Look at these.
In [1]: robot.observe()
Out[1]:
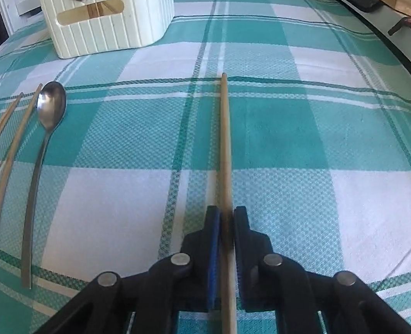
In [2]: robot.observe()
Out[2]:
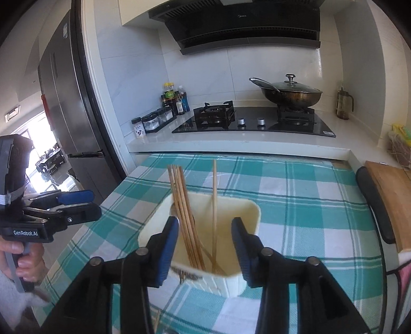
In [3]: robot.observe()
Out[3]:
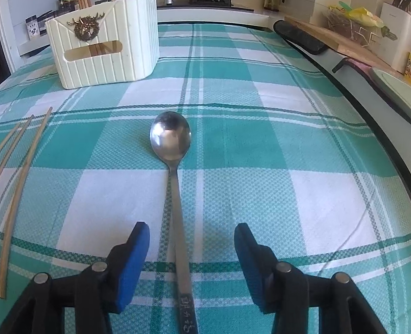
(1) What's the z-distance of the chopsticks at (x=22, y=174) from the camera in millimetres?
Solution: 148
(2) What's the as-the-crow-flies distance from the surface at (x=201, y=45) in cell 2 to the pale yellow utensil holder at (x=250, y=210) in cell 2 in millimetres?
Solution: 1014
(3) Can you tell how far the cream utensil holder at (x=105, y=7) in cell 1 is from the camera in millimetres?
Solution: 200
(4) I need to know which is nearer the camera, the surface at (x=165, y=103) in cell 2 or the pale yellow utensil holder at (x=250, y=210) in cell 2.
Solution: pale yellow utensil holder at (x=250, y=210) in cell 2
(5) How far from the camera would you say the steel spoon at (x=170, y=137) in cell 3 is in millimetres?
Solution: 166
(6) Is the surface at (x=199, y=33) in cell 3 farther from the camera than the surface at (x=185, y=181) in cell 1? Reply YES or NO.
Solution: YES
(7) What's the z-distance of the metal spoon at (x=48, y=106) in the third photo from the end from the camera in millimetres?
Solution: 175
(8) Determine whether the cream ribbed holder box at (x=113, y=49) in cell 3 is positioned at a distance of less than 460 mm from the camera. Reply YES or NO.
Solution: YES
